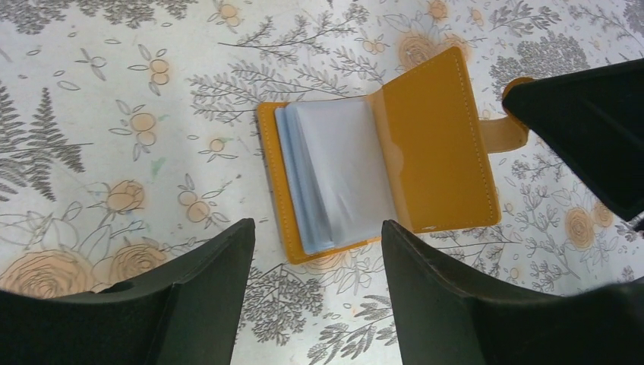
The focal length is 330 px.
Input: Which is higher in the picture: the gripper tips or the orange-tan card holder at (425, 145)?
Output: The orange-tan card holder at (425, 145)
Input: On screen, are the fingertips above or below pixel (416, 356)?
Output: Above
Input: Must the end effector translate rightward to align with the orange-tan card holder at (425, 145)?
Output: Yes
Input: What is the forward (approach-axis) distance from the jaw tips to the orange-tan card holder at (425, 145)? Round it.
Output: 6 centimetres
